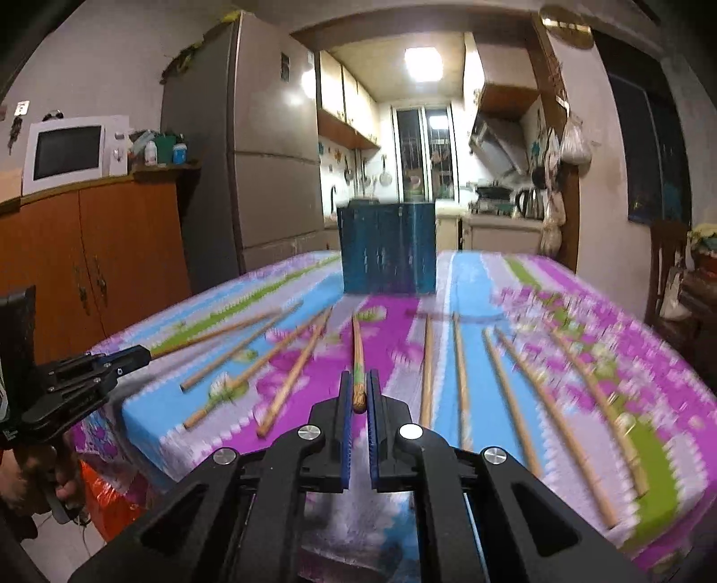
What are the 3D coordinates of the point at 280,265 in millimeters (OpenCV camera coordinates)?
(-207, -107, 721)

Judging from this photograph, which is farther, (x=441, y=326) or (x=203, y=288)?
(x=203, y=288)

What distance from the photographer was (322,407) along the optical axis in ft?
0.322

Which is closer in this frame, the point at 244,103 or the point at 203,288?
the point at 244,103

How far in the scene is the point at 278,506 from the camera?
0.049m

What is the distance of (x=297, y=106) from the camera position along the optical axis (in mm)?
990

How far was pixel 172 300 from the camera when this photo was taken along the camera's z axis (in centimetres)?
85.0

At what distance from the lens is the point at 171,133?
0.748 meters

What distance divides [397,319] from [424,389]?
5.45 inches

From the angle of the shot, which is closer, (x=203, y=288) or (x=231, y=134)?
(x=231, y=134)

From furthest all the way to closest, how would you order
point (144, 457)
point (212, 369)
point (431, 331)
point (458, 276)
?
point (458, 276), point (431, 331), point (212, 369), point (144, 457)

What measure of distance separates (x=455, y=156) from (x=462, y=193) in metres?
0.501

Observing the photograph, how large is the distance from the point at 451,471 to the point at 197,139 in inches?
48.13

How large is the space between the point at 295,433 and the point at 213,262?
1.051m

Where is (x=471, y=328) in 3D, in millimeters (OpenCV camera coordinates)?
(122, 25, 277)

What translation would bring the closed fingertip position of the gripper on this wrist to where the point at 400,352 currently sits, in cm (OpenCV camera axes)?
(3.8, 0.6, 11.8)

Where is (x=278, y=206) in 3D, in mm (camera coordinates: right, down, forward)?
(-309, -389, 1009)

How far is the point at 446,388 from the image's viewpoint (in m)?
0.190

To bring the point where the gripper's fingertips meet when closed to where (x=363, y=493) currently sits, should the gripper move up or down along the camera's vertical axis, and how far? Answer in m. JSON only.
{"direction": "down", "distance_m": 0.056}

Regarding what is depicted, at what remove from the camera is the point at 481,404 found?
0.545ft

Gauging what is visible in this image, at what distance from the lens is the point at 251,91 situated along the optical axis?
738mm

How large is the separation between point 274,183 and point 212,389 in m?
0.959

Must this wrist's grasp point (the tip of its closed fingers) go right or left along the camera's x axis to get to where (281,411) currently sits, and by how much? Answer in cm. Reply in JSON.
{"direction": "left", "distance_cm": 5.4}

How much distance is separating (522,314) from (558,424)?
0.639ft

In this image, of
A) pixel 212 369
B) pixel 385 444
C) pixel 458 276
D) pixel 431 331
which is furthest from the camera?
pixel 458 276

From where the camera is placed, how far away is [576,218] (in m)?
0.995

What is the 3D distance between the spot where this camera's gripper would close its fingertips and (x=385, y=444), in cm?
5.3
